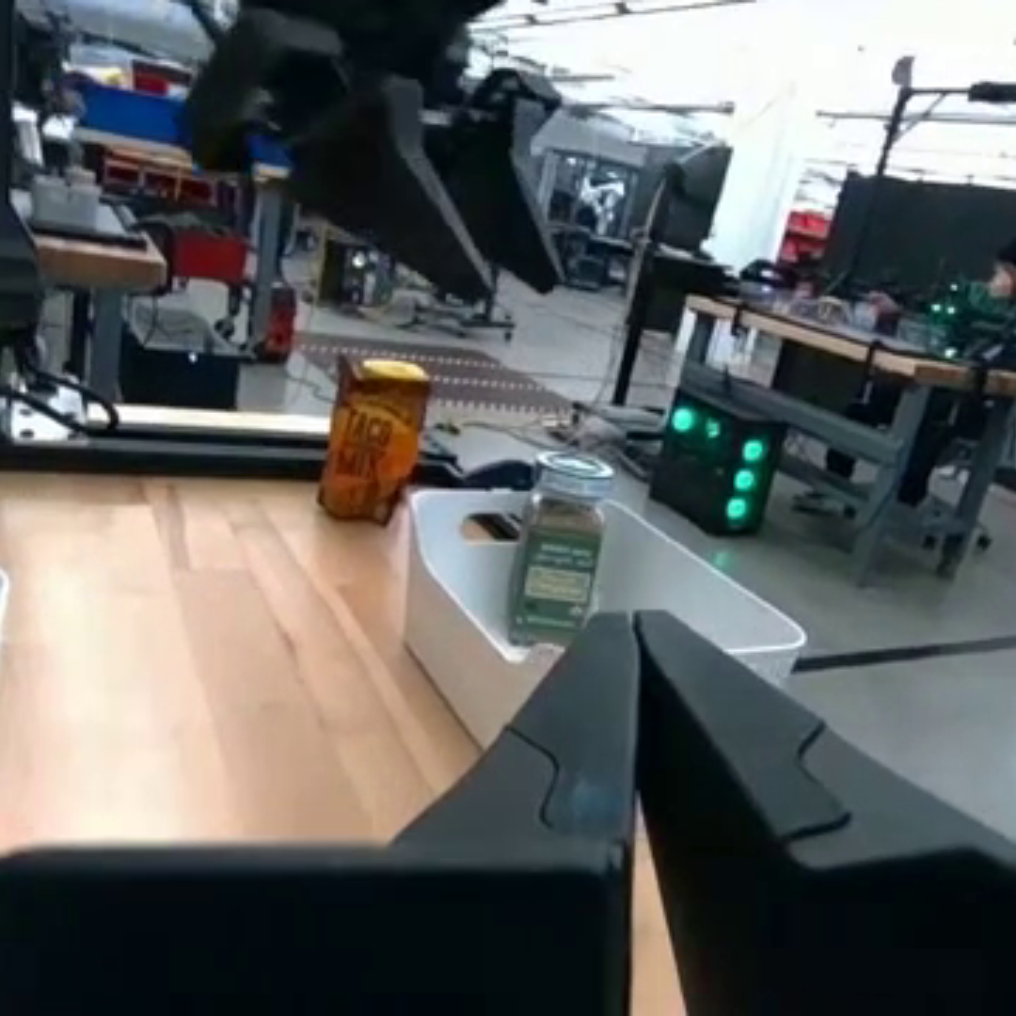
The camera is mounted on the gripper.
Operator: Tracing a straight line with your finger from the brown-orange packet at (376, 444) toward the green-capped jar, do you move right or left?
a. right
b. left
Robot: a.
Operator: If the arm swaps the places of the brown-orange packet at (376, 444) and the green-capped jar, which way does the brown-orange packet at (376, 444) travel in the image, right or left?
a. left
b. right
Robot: b.
